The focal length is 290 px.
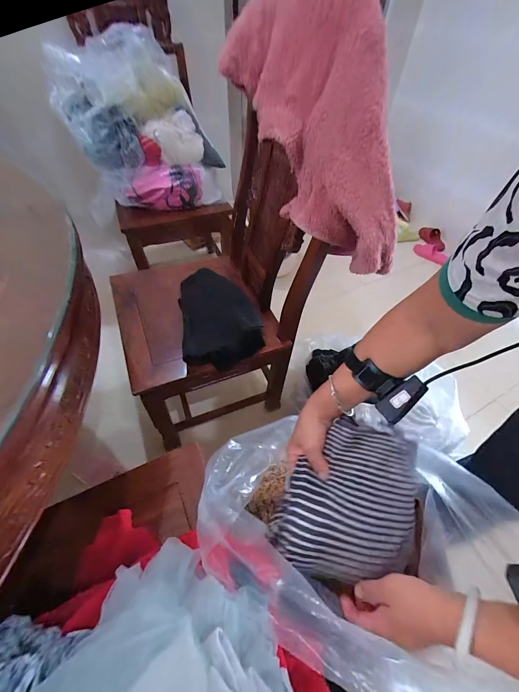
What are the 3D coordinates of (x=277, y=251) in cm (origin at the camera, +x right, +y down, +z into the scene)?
(4.7, -24.5, 74.8)

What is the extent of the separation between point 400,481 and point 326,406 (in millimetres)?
178

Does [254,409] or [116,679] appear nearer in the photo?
[116,679]

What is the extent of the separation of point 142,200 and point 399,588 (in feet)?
4.41

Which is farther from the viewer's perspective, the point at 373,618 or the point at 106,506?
the point at 106,506

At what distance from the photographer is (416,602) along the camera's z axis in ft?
1.04

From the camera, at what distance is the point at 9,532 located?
29.6 centimetres

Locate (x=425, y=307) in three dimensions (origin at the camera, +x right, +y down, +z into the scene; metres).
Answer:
(0.204, -0.048, 0.354)

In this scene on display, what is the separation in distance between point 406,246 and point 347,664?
202.4cm

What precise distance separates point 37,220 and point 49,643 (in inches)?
66.96

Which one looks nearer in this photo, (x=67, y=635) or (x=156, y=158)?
(x=67, y=635)

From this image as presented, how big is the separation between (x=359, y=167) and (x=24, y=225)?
1667 millimetres

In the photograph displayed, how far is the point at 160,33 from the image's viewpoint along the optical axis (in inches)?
45.51

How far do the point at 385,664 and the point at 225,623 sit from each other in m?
0.15

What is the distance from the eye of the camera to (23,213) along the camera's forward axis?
1434mm

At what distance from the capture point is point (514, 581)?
0.853 feet

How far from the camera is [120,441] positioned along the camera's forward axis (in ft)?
3.72

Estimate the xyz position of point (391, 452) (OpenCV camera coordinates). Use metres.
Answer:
(0.217, 0.175, 0.473)

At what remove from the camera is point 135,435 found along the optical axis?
1.17 m

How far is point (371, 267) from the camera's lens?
0.52 metres

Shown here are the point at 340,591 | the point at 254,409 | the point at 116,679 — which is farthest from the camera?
the point at 254,409

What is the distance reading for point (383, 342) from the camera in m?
0.39

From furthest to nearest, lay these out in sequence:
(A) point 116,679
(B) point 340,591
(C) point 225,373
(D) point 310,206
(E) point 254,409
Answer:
1. (E) point 254,409
2. (C) point 225,373
3. (D) point 310,206
4. (B) point 340,591
5. (A) point 116,679
